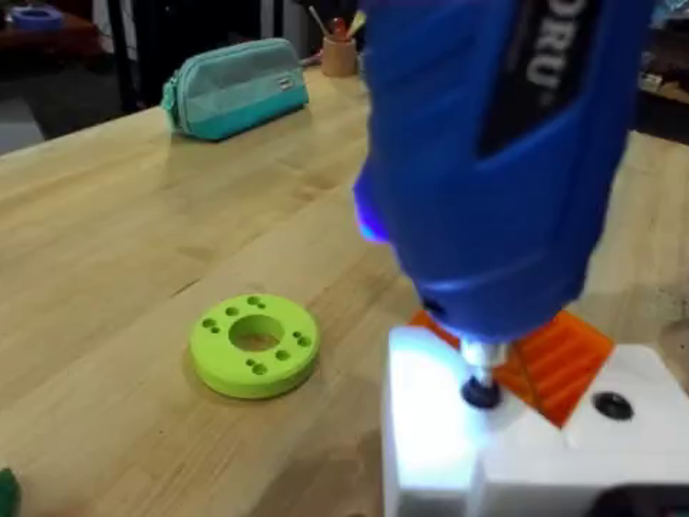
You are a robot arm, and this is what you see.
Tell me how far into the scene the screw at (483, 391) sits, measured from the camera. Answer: 95 mm.
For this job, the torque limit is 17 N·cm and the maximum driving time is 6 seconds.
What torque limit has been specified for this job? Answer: The specified torque limit is 17 N·cm.
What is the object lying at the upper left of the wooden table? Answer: It is a teal zippered pouch.
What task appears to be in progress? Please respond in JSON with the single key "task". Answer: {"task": "driving a screw into a white part with a powered screwdriver"}
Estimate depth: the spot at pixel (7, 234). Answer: 456 mm.
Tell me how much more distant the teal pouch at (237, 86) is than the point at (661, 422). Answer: 562 mm.
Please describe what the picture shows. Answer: A blue power tool is positioned over a dark screw on a white part with an orange section, on a wooden table that also holds a green ring with holes and a teal pouch.
